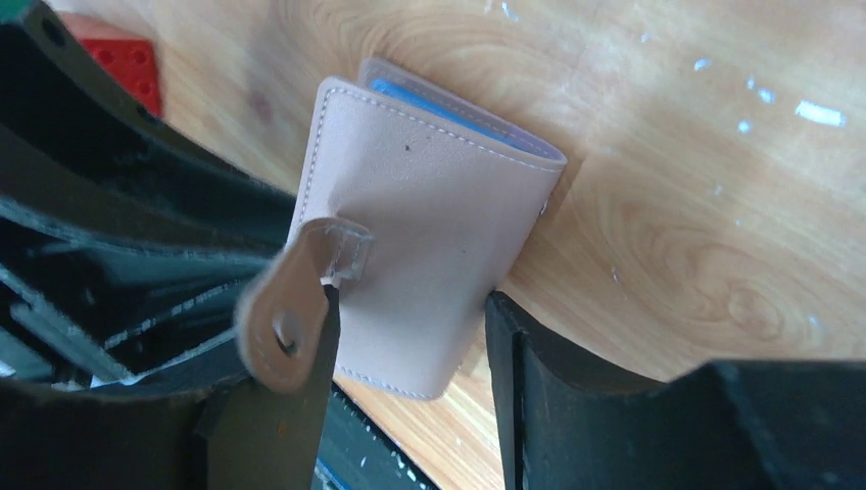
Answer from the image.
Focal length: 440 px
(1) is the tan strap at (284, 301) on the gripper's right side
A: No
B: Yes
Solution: A
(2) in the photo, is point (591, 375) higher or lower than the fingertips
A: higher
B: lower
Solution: B
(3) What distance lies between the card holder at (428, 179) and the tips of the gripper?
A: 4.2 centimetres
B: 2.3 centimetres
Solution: A
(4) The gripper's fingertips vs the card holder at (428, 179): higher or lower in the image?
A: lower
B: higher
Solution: A
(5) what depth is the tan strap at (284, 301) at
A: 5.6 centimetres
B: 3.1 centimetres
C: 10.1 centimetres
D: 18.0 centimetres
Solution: C
